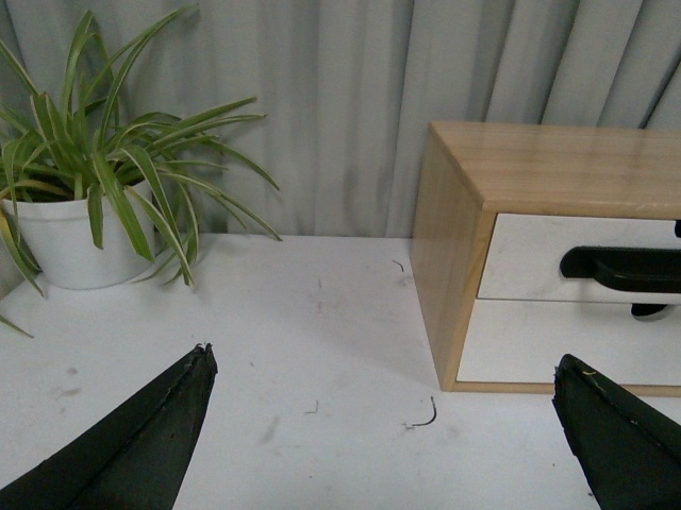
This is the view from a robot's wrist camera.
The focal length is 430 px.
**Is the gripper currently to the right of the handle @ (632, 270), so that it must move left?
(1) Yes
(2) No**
2

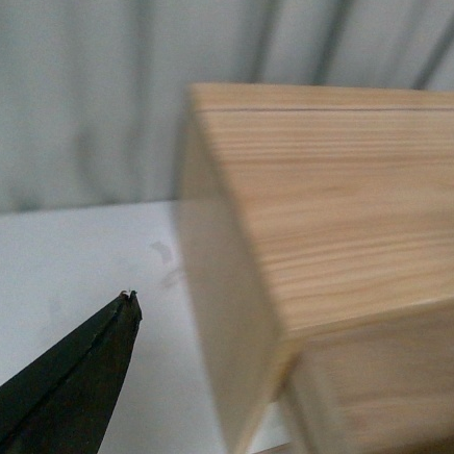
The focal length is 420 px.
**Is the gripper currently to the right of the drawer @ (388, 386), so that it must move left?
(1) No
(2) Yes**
1

